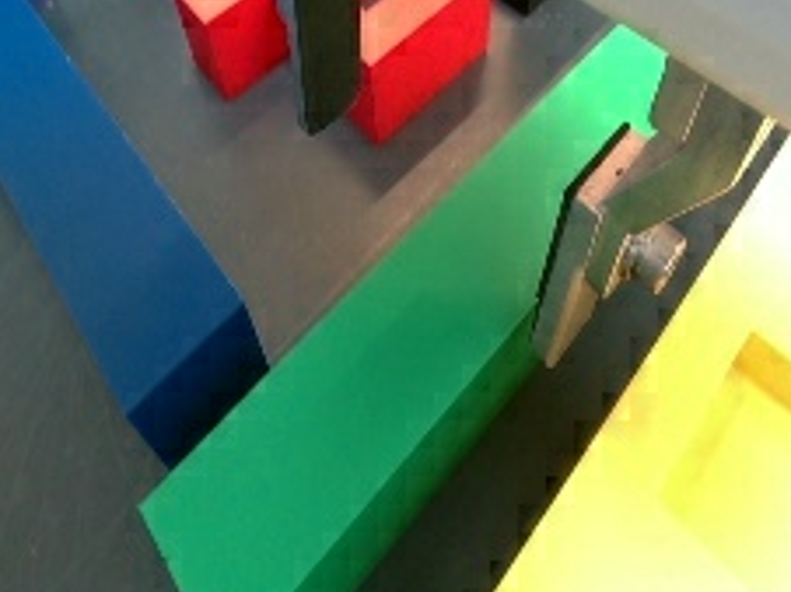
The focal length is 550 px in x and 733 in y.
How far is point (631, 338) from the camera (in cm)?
18.0
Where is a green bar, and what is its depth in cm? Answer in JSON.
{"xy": [278, 520], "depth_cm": 12.4}
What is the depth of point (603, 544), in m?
0.101
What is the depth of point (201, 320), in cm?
14.7
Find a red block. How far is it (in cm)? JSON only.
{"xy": [432, 26], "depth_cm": 21.2}
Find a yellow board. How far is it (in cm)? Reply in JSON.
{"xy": [687, 590], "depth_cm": 9.7}
